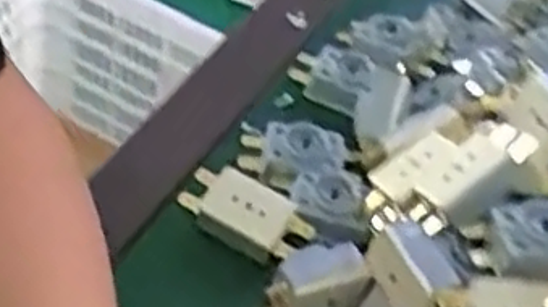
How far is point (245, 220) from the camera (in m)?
0.41
